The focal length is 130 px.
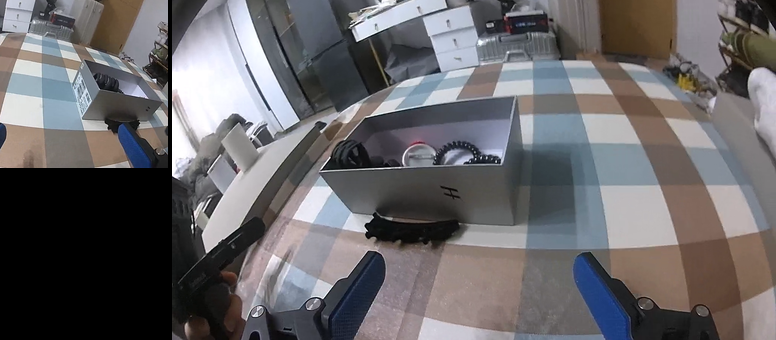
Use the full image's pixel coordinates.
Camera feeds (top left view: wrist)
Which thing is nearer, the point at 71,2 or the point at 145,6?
the point at 71,2

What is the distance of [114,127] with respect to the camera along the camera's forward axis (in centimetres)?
21.6

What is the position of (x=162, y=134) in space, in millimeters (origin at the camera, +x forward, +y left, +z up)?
(275, -204, -122)

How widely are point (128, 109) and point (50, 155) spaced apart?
158 millimetres

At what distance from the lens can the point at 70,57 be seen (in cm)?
41.5

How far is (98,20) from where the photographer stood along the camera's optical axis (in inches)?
61.50

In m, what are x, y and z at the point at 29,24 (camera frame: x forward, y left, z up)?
(1.380, 0.642, 0.741)

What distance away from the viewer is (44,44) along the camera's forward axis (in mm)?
429

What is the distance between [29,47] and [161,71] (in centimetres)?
174.9

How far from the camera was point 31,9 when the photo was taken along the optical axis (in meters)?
1.28

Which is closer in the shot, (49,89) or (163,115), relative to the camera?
(49,89)

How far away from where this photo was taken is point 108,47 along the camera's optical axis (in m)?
2.41

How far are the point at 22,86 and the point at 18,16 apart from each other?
1.49 metres

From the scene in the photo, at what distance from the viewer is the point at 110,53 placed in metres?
2.44

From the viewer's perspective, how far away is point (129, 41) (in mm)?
2349

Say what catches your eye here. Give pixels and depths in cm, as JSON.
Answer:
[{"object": "box", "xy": [118, 104], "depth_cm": 21.6}]

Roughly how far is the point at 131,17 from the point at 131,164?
2547 millimetres

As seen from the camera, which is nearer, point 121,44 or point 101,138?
point 101,138
